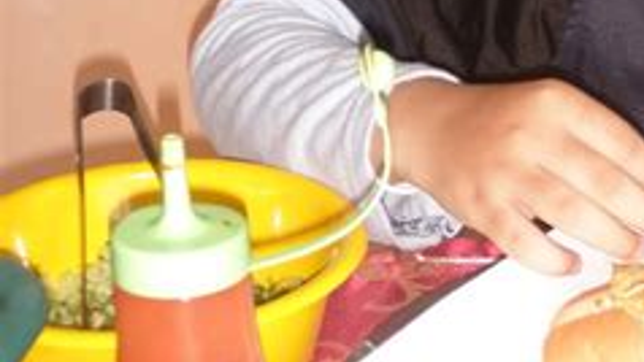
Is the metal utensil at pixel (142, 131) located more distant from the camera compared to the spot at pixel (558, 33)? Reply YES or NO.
NO

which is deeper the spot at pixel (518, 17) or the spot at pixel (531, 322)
The spot at pixel (518, 17)

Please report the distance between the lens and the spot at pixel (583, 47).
4.7 feet

